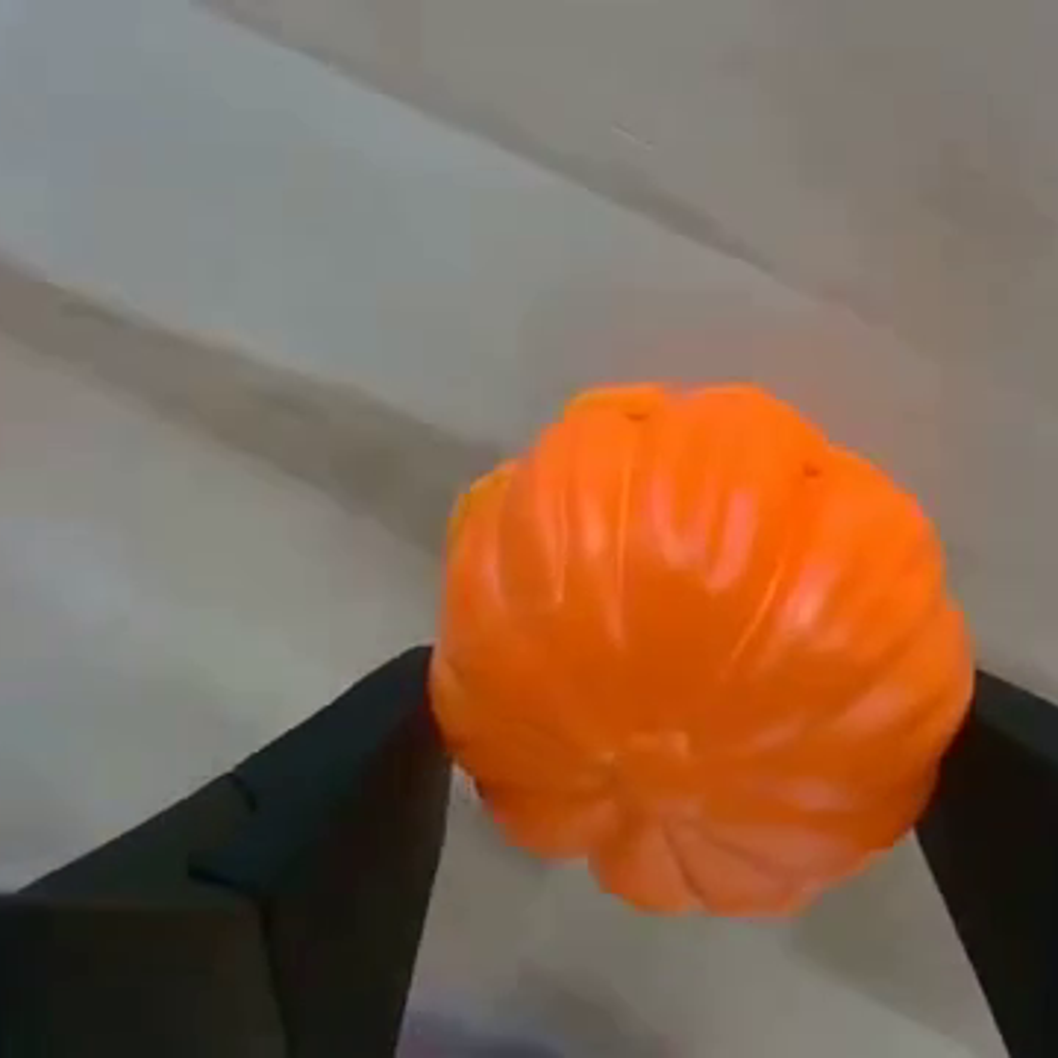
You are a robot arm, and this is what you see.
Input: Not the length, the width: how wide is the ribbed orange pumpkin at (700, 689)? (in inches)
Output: about 2.0 in
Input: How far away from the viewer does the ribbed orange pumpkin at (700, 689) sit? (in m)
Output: about 0.083 m
